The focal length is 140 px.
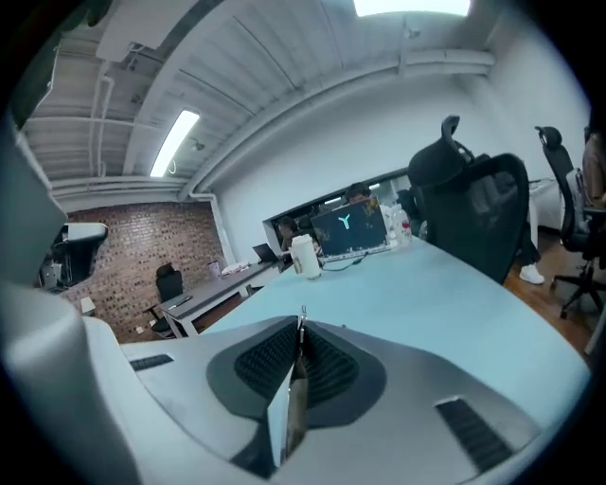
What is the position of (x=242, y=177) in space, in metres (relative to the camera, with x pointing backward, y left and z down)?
(-2.406, 1.112, -1.168)

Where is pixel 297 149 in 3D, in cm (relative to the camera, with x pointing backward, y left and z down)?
(-194.8, 7.9, -138.6)

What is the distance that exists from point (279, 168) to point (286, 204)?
59.5 centimetres

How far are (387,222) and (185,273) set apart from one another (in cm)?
302.1

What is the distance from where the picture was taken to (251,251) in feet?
8.59

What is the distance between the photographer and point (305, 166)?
1974 millimetres

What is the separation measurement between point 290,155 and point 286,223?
46.53 inches

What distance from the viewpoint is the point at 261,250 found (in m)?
1.39

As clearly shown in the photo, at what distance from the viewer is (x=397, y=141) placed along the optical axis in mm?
1441

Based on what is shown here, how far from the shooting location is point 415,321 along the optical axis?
0.20 metres

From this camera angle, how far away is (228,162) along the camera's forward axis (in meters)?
1.90

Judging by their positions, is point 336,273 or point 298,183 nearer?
point 336,273

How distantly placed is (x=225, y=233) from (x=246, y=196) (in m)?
0.82

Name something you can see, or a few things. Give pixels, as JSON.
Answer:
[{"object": "black chair", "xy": [472, 207]}]

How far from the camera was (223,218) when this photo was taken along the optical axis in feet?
8.95

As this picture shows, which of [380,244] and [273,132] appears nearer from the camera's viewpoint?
[380,244]

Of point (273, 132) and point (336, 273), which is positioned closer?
point (336, 273)

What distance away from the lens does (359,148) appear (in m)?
1.65
